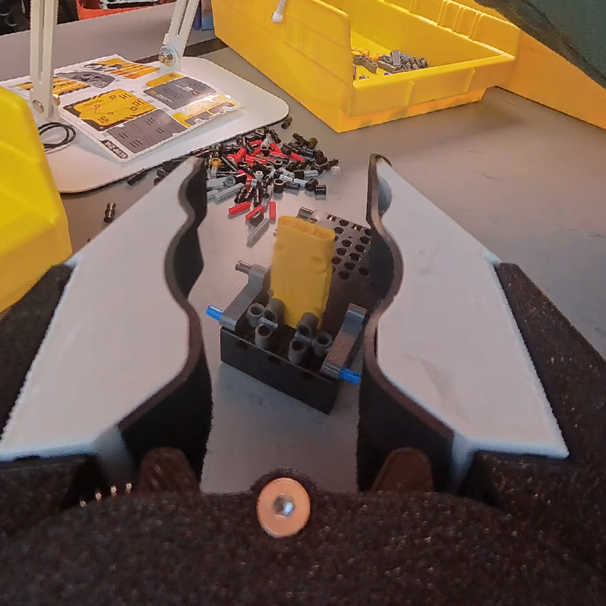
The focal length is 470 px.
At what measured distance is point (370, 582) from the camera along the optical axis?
53mm

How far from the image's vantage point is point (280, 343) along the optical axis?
21.3 cm

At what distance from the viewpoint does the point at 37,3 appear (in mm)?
259

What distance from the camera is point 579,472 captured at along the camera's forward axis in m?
0.066

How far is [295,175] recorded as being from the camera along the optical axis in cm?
32.9

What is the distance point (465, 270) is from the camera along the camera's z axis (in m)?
0.094

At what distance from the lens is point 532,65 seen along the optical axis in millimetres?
445

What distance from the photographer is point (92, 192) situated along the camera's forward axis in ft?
0.992
